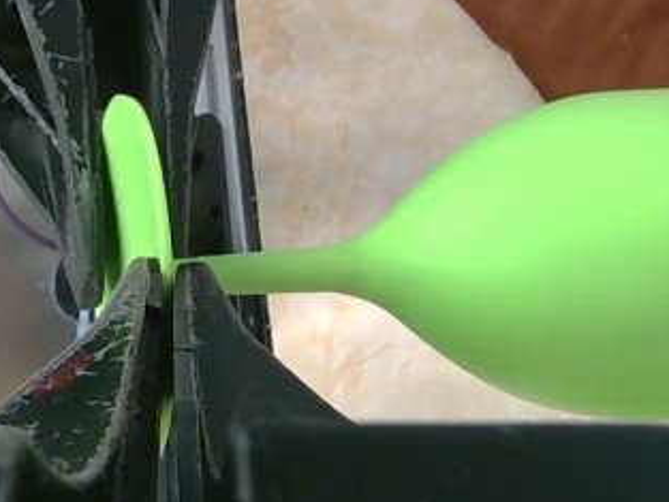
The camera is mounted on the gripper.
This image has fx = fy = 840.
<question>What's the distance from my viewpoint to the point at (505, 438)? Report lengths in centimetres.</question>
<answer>3.7 centimetres</answer>
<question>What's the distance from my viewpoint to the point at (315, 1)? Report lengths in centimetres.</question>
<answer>64.2 centimetres</answer>
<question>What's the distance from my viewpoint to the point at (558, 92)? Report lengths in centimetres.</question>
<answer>50.2 centimetres</answer>
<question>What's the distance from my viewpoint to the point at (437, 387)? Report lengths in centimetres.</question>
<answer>45.8 centimetres</answer>
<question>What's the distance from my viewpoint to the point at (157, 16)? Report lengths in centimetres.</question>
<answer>18.9 centimetres</answer>
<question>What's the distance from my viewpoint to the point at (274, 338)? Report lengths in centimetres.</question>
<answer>50.8 centimetres</answer>
